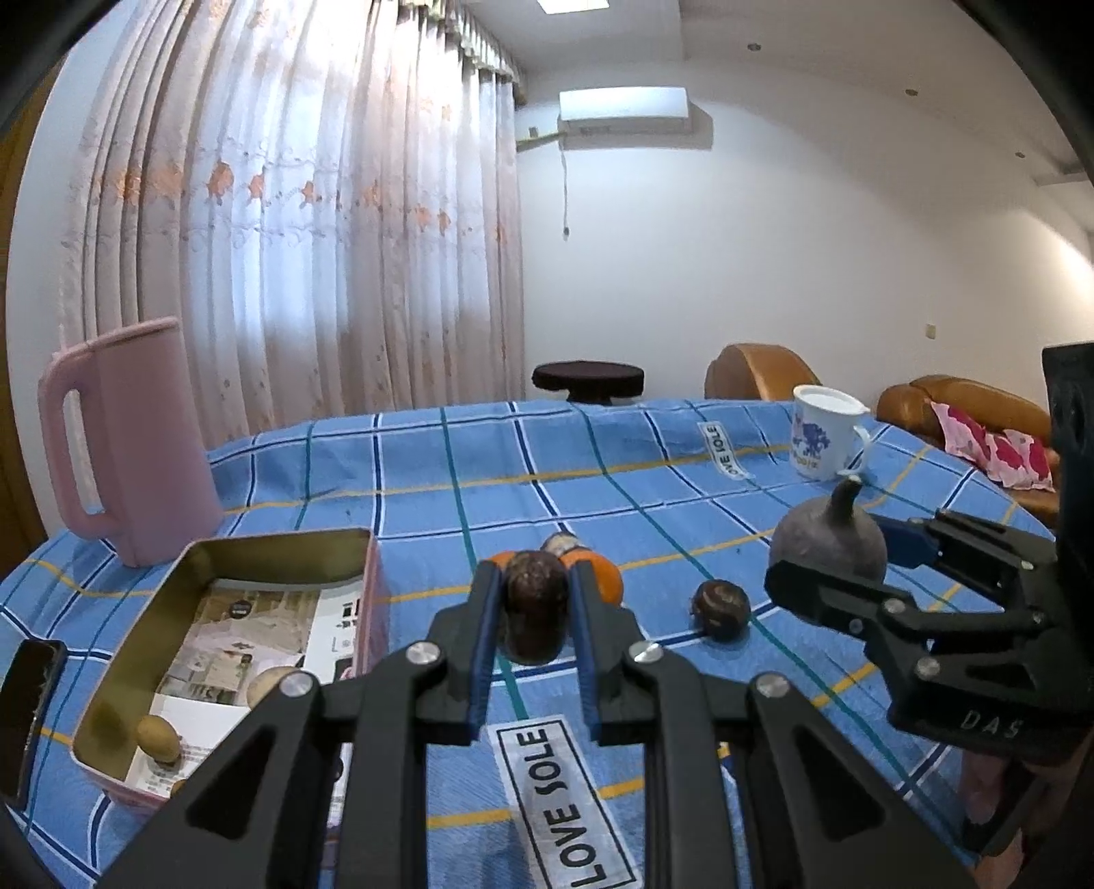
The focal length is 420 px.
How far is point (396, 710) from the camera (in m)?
0.06
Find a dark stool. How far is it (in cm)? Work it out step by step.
Pixel: (590, 381)
Edges: (532, 378), (643, 385)
Apparent span = √((643 − 532)² + (385 − 378)²) = 111 px
Physical span ≈ 59.1 cm
Distance = focal length × physical span ÷ apparent span = 420 × 59.1 ÷ 111 = 223.6 cm
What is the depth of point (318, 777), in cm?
5.1
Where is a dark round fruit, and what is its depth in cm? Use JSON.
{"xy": [719, 606], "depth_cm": 21.4}
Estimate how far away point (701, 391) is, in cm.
246.9
